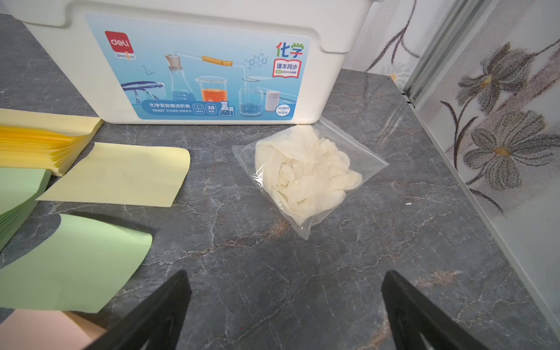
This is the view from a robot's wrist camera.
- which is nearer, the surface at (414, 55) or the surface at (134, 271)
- the surface at (134, 271)
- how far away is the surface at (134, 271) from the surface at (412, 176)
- 32.2cm
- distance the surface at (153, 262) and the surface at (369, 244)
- 19.9cm
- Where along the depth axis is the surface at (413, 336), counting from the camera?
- 7.9cm
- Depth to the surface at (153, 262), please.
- 16.3cm
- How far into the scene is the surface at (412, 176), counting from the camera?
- 27.0cm
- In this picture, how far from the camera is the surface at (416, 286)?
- 18.6cm
